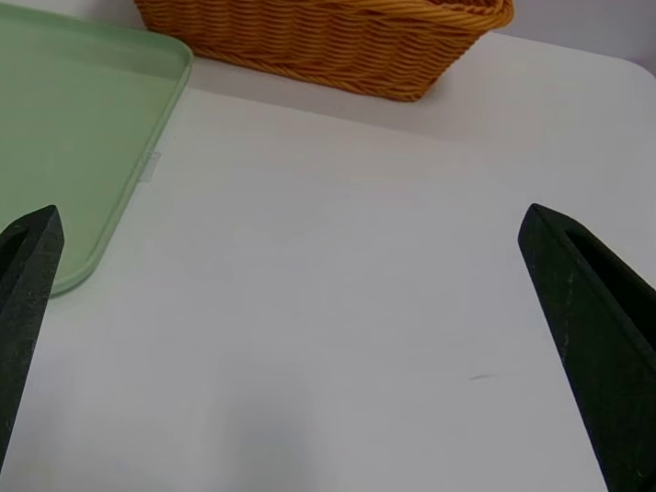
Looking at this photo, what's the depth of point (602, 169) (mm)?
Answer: 471 mm
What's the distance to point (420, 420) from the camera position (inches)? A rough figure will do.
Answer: 11 in
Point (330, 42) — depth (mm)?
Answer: 435 mm
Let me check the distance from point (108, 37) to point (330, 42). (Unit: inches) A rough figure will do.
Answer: 7 in
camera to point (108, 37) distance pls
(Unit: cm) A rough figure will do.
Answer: 45 cm
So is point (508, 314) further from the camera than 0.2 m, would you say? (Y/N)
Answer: Y
